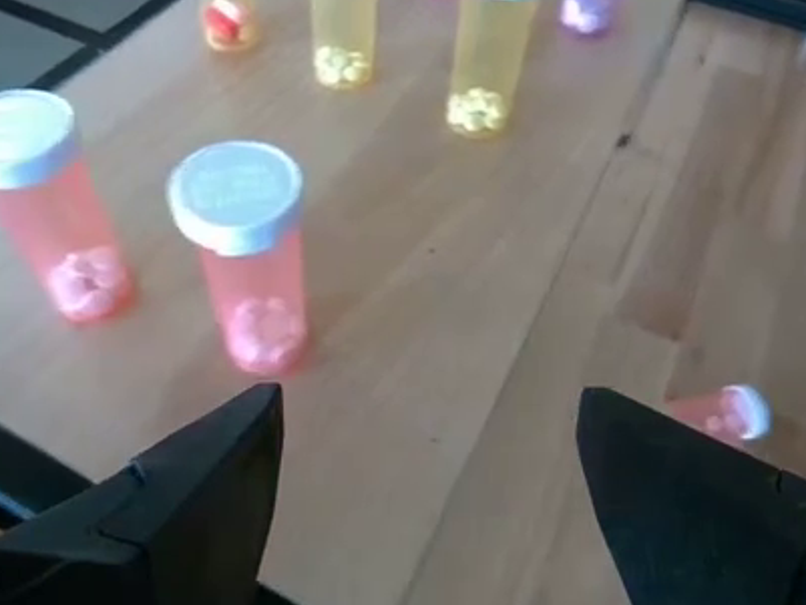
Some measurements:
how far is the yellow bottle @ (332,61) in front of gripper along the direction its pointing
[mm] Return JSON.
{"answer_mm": 169}
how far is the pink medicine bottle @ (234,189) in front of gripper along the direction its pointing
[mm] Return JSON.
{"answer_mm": 36}
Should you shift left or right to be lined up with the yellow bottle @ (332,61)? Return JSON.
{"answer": "left"}
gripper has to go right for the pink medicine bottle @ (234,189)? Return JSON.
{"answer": false}
